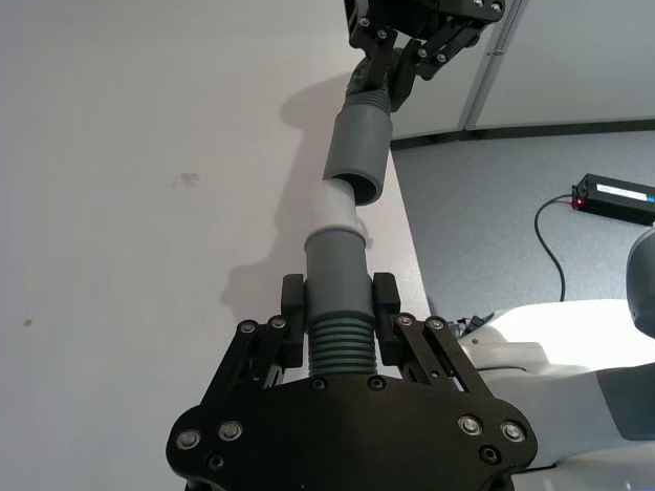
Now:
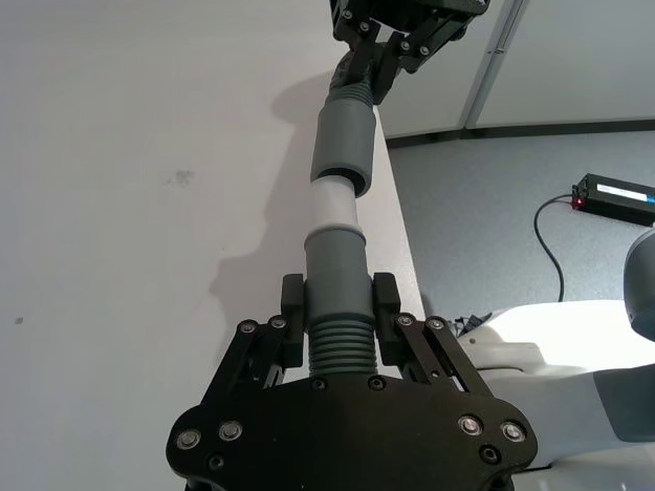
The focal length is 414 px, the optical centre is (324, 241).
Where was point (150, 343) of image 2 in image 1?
[159, 345]
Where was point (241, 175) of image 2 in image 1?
[246, 178]
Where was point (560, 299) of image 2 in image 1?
[561, 299]
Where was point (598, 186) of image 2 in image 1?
[598, 186]
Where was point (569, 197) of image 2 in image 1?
[569, 197]
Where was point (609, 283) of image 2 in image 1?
[610, 283]
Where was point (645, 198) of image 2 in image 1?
[644, 198]
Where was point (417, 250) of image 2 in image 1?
[419, 251]
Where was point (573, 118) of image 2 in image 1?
[572, 118]
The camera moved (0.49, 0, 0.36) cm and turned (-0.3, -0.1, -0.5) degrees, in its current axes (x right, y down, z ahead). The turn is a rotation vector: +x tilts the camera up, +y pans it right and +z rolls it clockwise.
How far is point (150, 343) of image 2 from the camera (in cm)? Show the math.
Match in image 1: (159, 345)
Lens distortion: small
Corrected for the turn = (159, 345) rotated by (0.3, 0.1, 0.5) degrees = (159, 341)
Disparity in x = 159 - 150 = 9 px, too small to triangulate
Depth by eye ≈ 30.7 cm
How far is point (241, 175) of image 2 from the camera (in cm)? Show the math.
Match in image 1: (246, 178)
Lens distortion: small
Corrected for the turn = (246, 178) rotated by (0.3, 0.1, 0.5) degrees = (247, 175)
Disparity in x = 247 - 241 = 6 px, too small to triangulate
Depth by eye ≈ 38.8 cm
